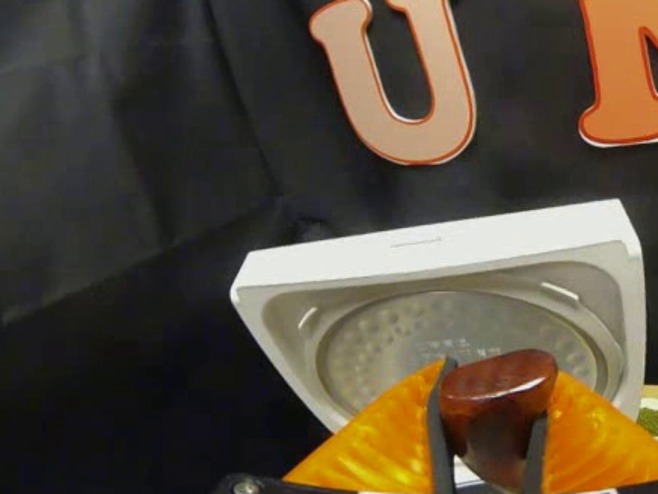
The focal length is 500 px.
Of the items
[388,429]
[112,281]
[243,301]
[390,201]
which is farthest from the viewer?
[390,201]

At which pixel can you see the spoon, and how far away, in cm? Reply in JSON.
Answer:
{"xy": [500, 384], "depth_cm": 10.6}

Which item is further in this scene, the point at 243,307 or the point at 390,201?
the point at 390,201

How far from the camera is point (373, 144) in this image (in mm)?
770

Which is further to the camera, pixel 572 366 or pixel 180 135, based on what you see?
pixel 180 135

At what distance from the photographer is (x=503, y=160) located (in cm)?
59.2

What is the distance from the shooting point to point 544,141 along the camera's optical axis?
1.742ft

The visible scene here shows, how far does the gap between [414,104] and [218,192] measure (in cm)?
42.6

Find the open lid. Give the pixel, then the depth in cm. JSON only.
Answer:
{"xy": [447, 302], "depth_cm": 25.5}

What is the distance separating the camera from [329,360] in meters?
0.31

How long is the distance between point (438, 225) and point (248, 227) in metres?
0.72

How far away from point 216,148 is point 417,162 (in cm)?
40.7

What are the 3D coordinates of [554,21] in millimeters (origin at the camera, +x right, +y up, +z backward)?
(244, 285, -442)

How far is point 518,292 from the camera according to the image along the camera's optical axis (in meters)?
0.23

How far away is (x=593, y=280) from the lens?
211 millimetres

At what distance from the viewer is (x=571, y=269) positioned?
21.3 centimetres

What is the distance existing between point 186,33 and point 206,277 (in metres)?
0.53

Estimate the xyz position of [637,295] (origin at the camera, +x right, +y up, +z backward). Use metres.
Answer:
(0.147, -0.034, -0.203)

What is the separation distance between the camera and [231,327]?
2.909 ft
